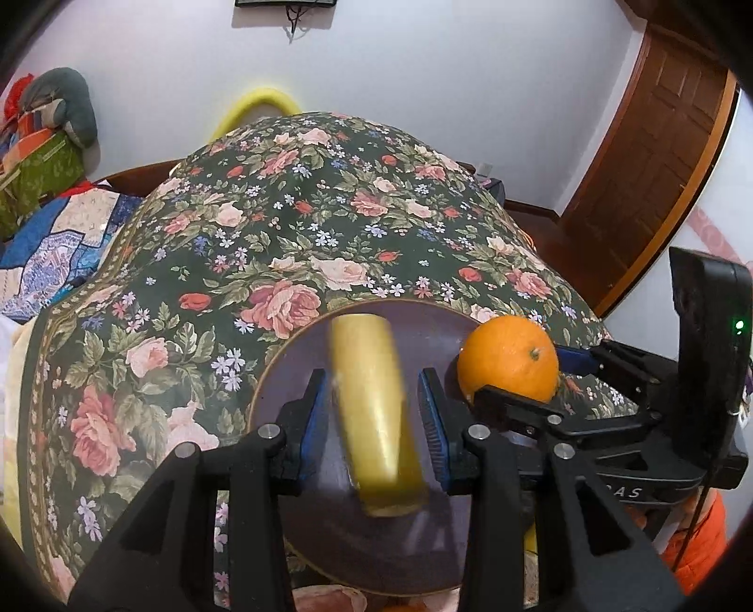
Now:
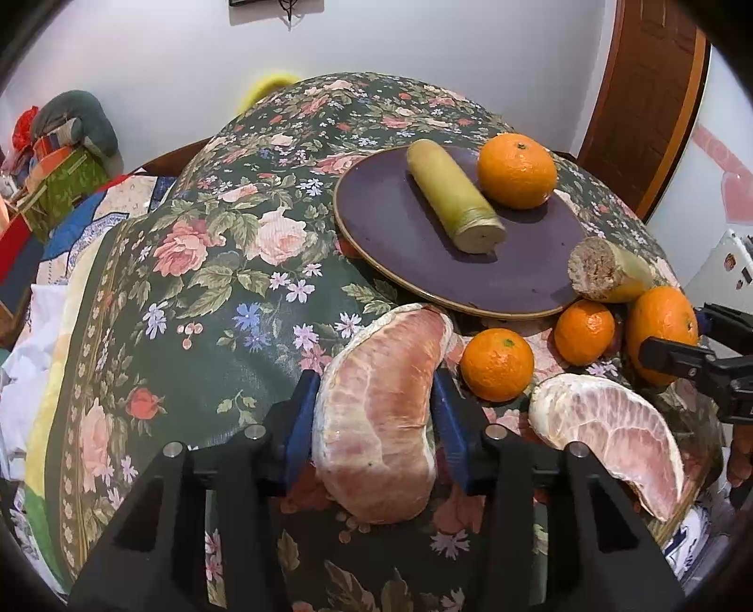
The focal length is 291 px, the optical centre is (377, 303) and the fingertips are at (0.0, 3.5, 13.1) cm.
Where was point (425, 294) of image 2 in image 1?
[332, 578]
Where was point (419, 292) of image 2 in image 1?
[327, 577]
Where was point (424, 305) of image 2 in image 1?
[331, 588]
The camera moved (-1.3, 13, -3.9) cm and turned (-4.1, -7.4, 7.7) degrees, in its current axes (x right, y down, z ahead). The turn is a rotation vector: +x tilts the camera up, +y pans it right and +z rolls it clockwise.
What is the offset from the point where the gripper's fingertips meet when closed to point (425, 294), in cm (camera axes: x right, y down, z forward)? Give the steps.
Same point in image 1: (332, 578)
Lens distortion: too large to triangulate
Estimated depth: about 13.8 cm
Right of the camera = (x - centre x) * depth / focal length = (425 - 377) * 13.8 / 291 = 2.3 cm
Down from the camera = (y - centre y) * depth / focal length = (294 - 303) * 13.8 / 291 = -0.4 cm
Offset = (right, down, depth) - fingertips = (2.3, -0.4, 13.8) - (0.0, 3.5, 13.1) = (2.3, -3.9, 0.7) cm
Would the fingertips close on that exact spot? no
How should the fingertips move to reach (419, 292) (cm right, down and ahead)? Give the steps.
Same point in image 1: (327, 577)
Lens distortion: too large to triangulate
Estimated depth: about 13.9 cm
Right of the camera = (x - centre x) * depth / focal length = (419 - 377) * 13.9 / 291 = 2.0 cm
Down from the camera = (y - centre y) * depth / focal length = (292 - 303) * 13.9 / 291 = -0.5 cm
Offset = (right, down, depth) - fingertips = (2.0, -0.5, 13.9) - (0.0, 3.5, 13.1) = (2.0, -4.0, 0.8) cm
Would the fingertips close on that exact spot? no
